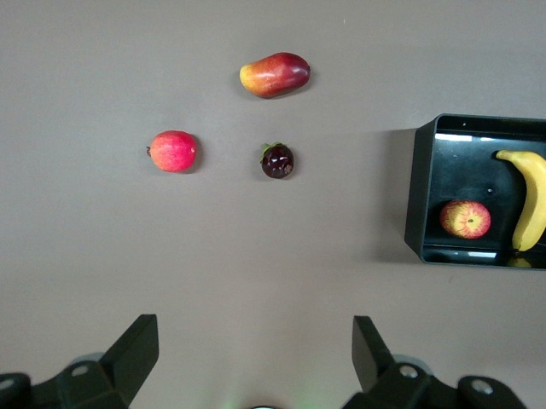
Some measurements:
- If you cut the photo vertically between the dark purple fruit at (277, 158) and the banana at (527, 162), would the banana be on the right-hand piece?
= yes
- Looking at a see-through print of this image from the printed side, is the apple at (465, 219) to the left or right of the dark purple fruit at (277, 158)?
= right
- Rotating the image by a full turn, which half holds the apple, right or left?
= right
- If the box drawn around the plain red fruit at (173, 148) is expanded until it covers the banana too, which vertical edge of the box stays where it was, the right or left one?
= left
